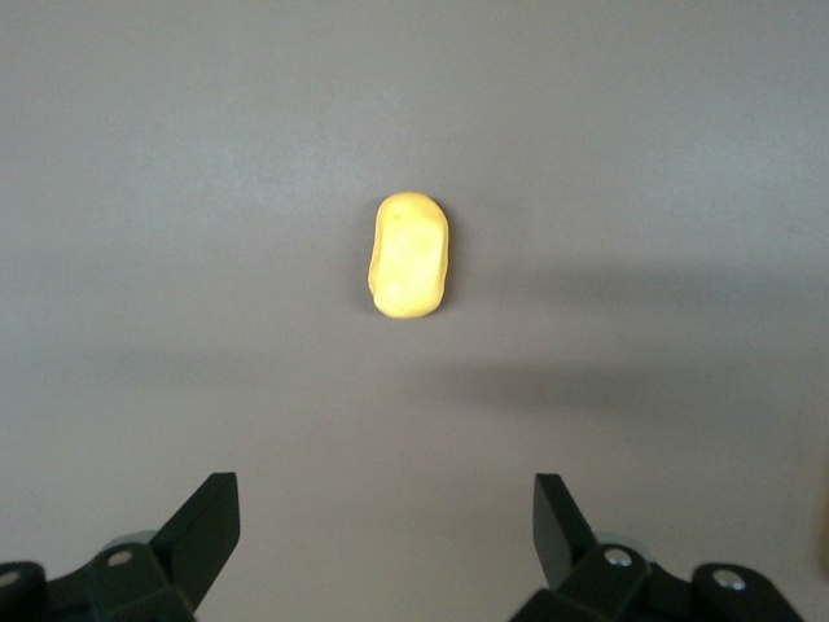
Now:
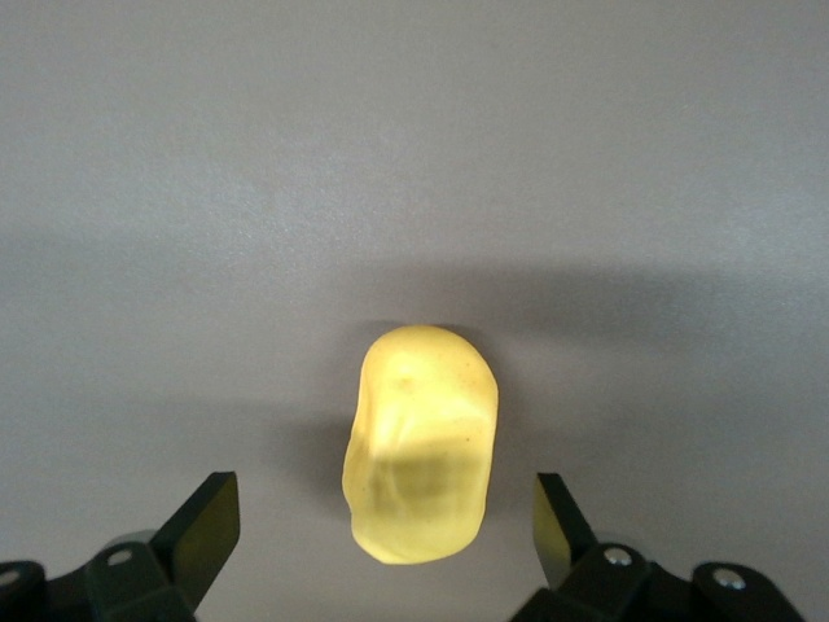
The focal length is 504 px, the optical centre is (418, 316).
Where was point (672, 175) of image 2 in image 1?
[547, 107]
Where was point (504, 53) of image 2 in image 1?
[452, 44]
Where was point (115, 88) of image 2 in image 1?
[241, 77]
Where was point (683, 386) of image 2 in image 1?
[560, 226]
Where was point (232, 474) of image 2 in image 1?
on the gripper
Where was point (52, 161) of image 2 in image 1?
[208, 119]
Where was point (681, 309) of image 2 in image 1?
[557, 182]
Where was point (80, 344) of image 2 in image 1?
[227, 222]
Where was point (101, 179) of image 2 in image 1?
[235, 128]
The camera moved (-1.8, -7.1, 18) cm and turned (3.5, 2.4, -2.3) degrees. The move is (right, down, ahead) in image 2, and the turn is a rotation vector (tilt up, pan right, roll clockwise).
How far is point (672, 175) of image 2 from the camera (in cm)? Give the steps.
In image 1: (547, 107)
Lens distortion: small
Corrected for the turn = (547, 107) rotated by (-3.5, -2.4, 2.3) degrees = (529, 149)
Disparity in x = 529 - 672 = -143 px
Pixels from centre = 529 - 418 = 111 px
Depth = (focal length × move right - pixels from centre × move ahead) / disparity = (504 × (-1.8) - 111 × 18) / (-143) = (-907.2 - 1998) / (-143) = -2905.2 / (-143) = 20.3 cm
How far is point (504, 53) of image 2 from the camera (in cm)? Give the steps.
In image 1: (452, 44)
Lens distortion: small
Corrected for the turn = (452, 44) rotated by (-3.5, -2.4, 2.3) degrees = (440, 84)
Disparity in x = 440 - 504 = -64 px
Pixels from centre = 440 - 418 = 22 px
Depth = (focal length × move right - pixels from centre × move ahead) / disparity = (504 × (-1.8) - 22 × 18) / (-64) = (-907.2 - 396) / (-64) = -1303.2 / (-64) = 20.4 cm
